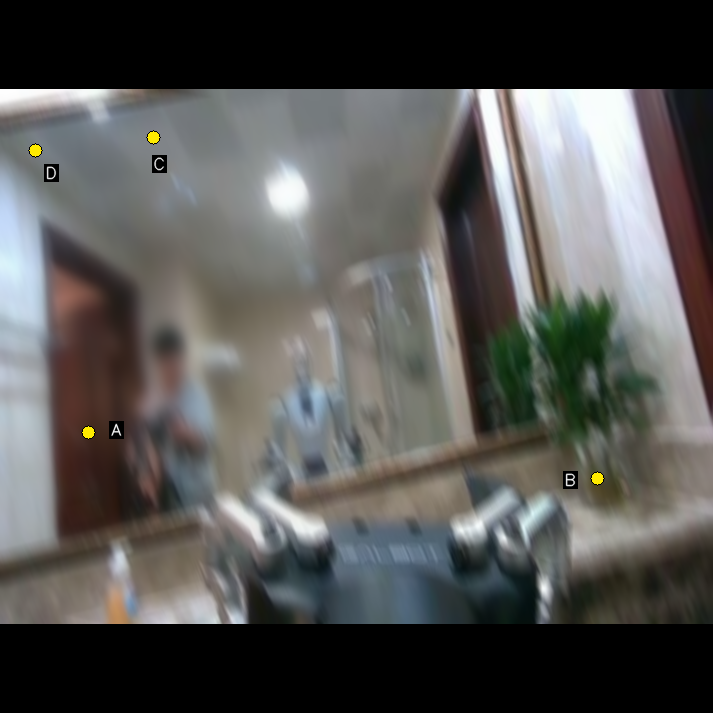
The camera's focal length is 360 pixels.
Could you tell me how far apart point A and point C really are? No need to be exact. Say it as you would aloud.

one hundred fourteen centimetres

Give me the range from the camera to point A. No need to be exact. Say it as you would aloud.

one hundred seventy-eight centimetres

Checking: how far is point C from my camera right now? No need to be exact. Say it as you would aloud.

one hundred seventy-five centimetres

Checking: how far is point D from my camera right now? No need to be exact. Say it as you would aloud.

one hundred sixty-six centimetres

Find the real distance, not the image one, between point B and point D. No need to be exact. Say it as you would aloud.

two hundred thirty-seven centimetres

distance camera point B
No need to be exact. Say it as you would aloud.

seventy-two centimetres

